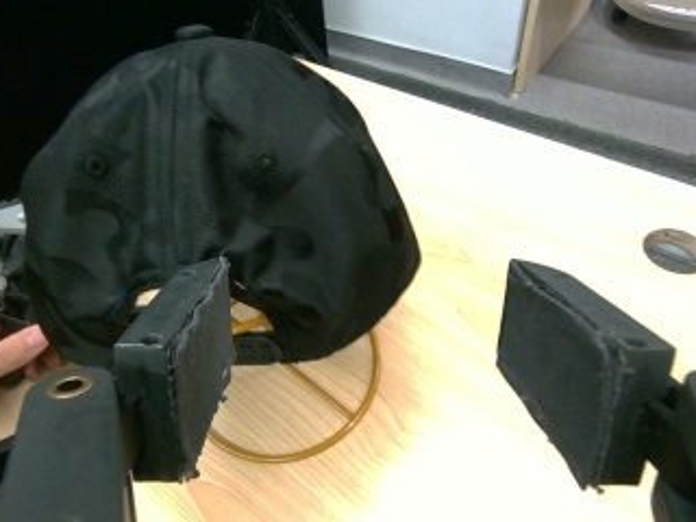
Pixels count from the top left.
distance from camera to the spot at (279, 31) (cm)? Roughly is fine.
149 cm or so.
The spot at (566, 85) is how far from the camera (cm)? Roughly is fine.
I'd say 155 cm.
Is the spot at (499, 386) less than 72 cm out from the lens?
yes
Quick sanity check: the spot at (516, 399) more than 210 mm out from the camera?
yes
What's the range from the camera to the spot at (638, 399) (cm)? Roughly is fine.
Somewhere near 7 cm.
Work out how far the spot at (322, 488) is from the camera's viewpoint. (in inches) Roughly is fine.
The depth is 13 in.
